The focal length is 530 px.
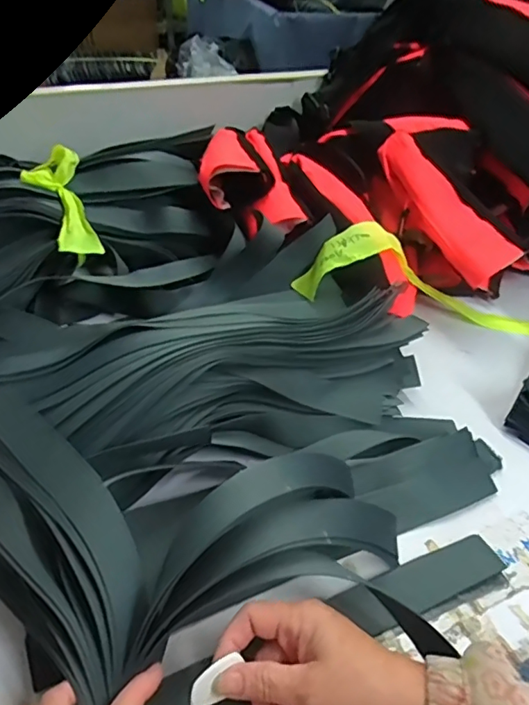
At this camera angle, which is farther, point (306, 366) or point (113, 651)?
point (306, 366)

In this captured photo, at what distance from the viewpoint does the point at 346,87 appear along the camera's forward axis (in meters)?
0.83

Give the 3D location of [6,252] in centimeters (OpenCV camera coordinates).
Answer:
(-30.6, -11.8, 63.1)

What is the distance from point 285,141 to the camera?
34.61 inches

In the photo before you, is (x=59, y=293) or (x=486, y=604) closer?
(x=486, y=604)

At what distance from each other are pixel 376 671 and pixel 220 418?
0.28 meters

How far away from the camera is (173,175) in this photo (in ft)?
2.44

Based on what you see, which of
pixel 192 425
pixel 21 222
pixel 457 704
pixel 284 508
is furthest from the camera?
pixel 21 222

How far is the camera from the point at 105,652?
354 millimetres

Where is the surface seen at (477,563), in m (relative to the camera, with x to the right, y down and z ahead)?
(0.193, 0.192, 0.483)

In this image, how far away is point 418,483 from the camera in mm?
523

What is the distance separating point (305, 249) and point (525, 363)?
13.10 inches

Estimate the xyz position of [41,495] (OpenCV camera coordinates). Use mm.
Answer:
(-171, 109, 408)

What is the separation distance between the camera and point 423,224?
684mm

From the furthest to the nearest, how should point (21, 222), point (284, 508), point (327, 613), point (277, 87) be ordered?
1. point (277, 87)
2. point (21, 222)
3. point (284, 508)
4. point (327, 613)

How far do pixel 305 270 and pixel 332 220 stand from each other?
0.07m

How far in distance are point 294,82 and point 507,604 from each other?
78.5cm

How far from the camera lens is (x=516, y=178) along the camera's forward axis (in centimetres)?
69.2

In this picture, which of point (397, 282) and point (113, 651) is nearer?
point (113, 651)

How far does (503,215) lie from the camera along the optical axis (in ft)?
2.47

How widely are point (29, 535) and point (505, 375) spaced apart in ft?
1.89

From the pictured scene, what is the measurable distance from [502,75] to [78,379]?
2.120ft

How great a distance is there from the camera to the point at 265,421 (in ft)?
1.81
